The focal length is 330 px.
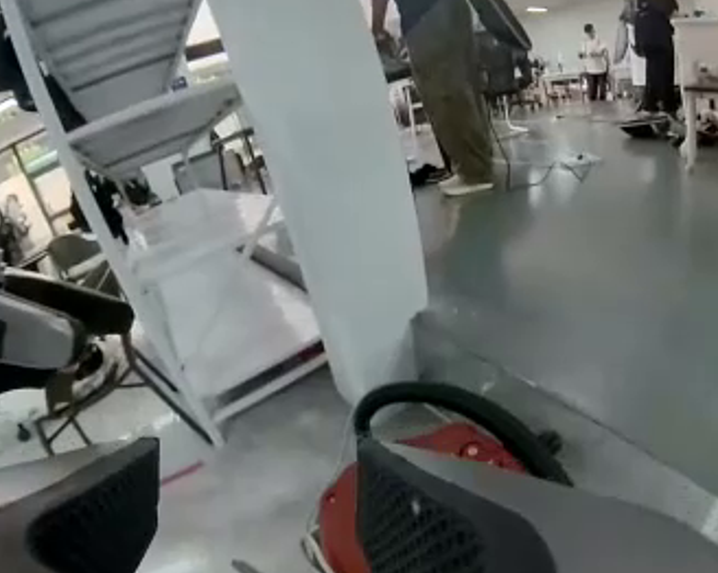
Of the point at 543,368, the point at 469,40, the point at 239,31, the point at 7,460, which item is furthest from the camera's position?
the point at 469,40

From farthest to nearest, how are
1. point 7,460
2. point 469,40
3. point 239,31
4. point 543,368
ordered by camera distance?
point 469,40
point 7,460
point 543,368
point 239,31

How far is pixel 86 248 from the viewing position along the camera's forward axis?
5.737ft

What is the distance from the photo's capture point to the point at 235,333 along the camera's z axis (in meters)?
1.165

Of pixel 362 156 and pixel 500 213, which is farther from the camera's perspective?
pixel 500 213

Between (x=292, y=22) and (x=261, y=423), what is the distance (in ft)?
3.609

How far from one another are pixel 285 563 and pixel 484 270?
0.972 metres

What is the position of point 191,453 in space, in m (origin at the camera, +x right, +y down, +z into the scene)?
(-0.511, 0.559, 0.909)

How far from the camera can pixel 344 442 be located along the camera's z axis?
94.0 centimetres

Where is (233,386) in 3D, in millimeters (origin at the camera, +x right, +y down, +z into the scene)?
(-371, 312, 937)

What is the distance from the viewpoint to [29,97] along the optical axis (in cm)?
47.2

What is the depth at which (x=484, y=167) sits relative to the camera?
172.1cm

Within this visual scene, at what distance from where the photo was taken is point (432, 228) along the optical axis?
145.1 centimetres

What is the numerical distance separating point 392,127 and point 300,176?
239mm

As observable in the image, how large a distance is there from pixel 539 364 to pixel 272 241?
135.9 cm

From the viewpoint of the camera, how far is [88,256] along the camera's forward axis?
176.7cm

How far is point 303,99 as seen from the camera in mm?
592

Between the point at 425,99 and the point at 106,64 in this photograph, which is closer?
the point at 106,64

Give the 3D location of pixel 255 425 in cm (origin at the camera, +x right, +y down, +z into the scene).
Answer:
(-32.3, 46.7, 101.2)

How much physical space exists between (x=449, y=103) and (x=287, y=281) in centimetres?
114.1

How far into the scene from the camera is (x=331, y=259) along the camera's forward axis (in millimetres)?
741

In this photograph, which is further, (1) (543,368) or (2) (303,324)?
(2) (303,324)

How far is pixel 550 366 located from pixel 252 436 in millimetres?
843
